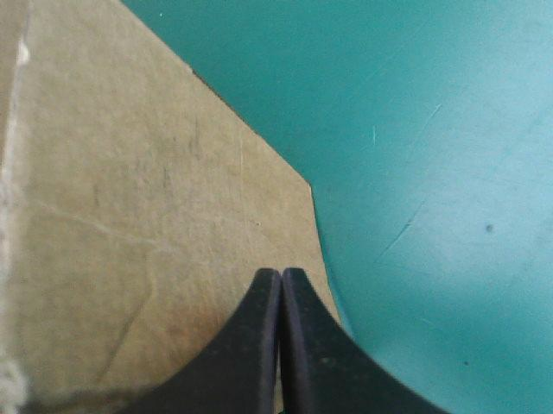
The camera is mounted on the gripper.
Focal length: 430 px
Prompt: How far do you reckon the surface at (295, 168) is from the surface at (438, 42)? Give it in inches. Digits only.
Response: 4.2

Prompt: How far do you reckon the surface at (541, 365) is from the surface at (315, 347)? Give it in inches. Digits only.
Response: 6.2

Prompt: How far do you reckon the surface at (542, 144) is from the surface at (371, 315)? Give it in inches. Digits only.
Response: 4.6

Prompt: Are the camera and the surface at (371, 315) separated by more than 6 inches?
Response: yep

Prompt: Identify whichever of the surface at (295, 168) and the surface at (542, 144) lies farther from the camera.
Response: surface at (295, 168)

